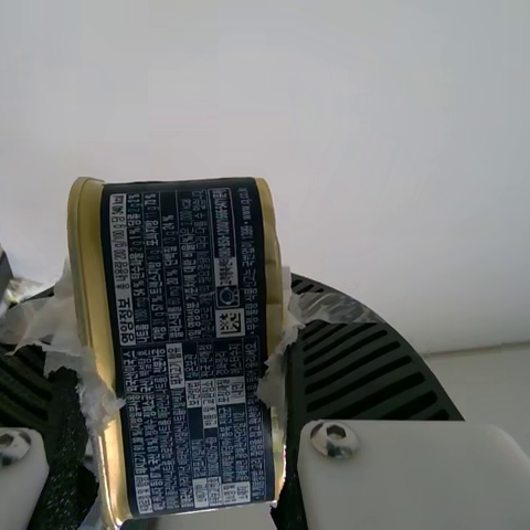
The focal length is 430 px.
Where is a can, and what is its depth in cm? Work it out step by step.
Pixel: (176, 260)
Endpoints: (94, 353), (281, 330)
Apparent size = √((281 − 94)² + (353 − 330)²) = 188 px
True size ≈ 4.3 cm
Distance from the camera = focal length × true size ÷ apparent size = 430 × 4.3 ÷ 188 = 9.8 cm
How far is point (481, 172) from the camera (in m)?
0.772
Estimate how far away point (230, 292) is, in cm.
9.9
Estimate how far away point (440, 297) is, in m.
1.142
